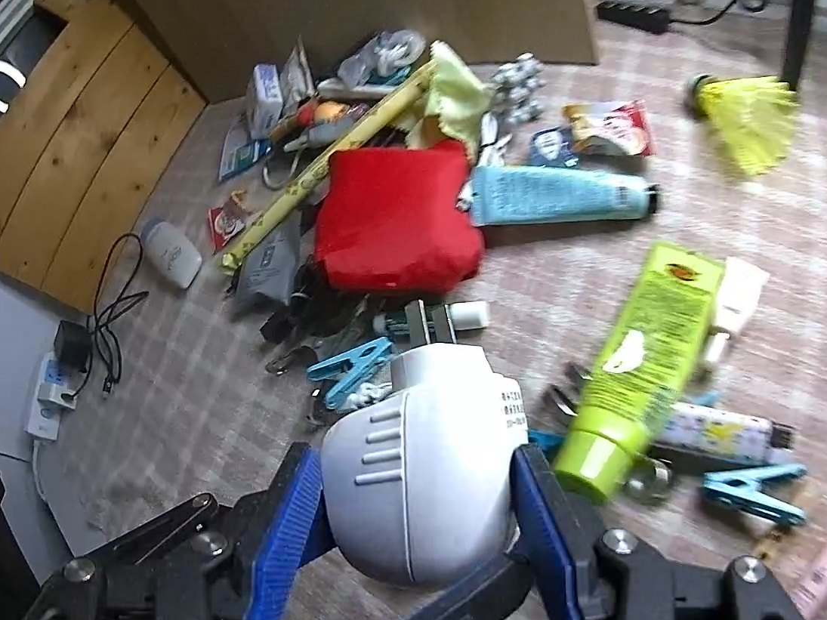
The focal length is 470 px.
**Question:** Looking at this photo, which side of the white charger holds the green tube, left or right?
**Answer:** right

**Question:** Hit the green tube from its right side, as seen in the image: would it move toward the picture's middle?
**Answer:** yes

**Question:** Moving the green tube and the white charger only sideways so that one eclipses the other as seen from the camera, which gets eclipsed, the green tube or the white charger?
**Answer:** the green tube

